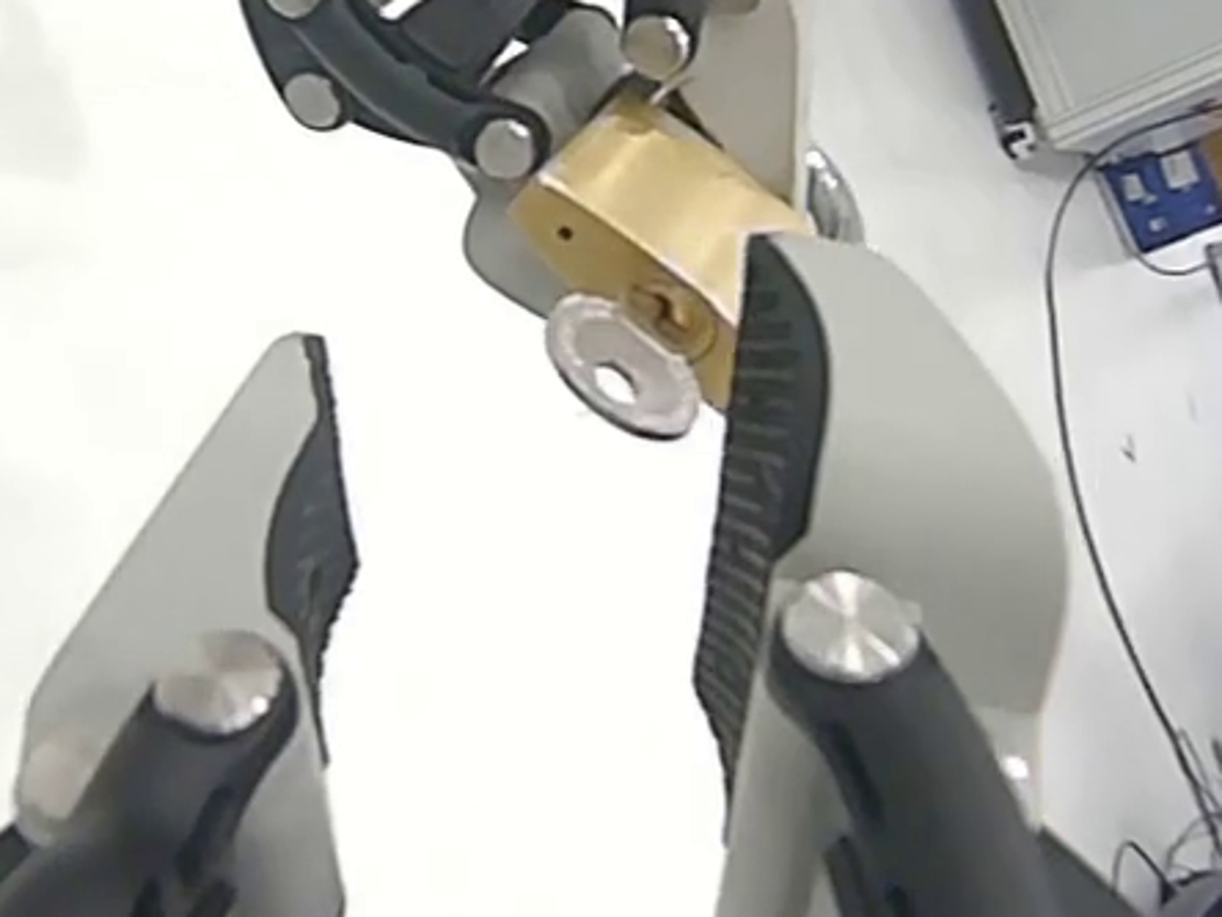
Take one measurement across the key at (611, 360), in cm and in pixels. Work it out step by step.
Actual size ~ 2.3 cm
Edges: (553, 314), (690, 424)
Size in the image = sqrt((690 - 553)**2 + (424 - 314)**2) = 176 px
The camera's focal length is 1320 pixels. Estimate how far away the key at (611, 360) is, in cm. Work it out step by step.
Depth = focal length * actual size / size in the image = 1320 * 2.3 / 176 = 17.2 cm
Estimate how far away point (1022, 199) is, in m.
3.138
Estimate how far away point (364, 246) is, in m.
0.424
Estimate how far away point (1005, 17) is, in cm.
317.0
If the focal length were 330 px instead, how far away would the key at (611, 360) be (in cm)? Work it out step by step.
Depth = focal length * actual size / size in the image = 330 * 2.3 / 176 = 4.3 cm
